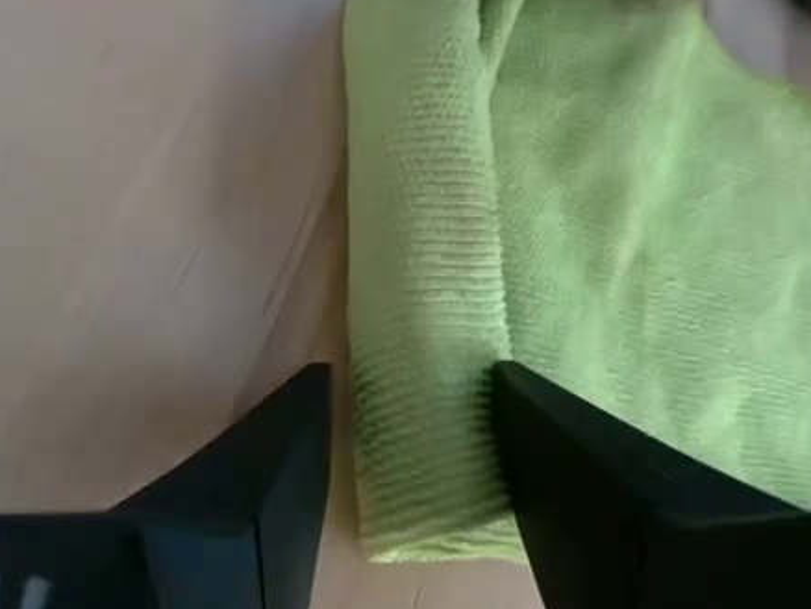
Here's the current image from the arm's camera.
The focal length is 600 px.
The gripper's remaining advance to be level with the green towel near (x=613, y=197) is 0.055 m.
Relative to where the jaws point in the wrist view, the green towel is 0.023 m up.
The left/right gap between the gripper fingers and the green towel measures 0.055 m right.
